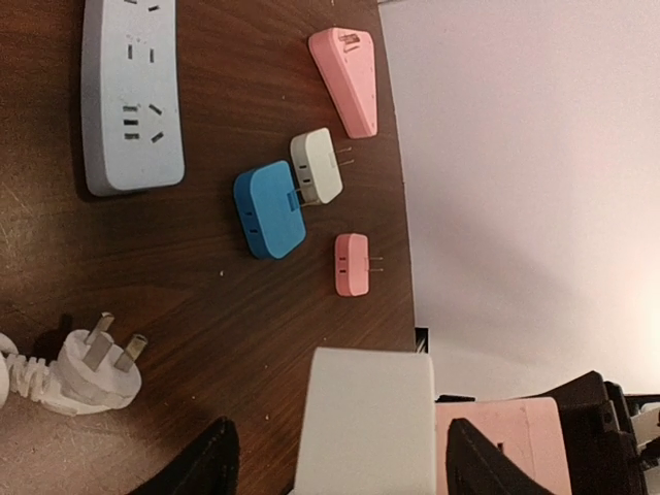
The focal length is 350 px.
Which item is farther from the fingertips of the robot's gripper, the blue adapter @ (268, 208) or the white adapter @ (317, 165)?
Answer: the white adapter
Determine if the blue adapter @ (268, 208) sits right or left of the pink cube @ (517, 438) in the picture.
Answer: left
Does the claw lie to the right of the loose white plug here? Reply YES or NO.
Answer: YES
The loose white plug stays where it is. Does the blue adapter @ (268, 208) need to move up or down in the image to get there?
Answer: down
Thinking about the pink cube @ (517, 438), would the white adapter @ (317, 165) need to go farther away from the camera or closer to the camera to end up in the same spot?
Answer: closer
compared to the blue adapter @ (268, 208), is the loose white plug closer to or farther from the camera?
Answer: closer
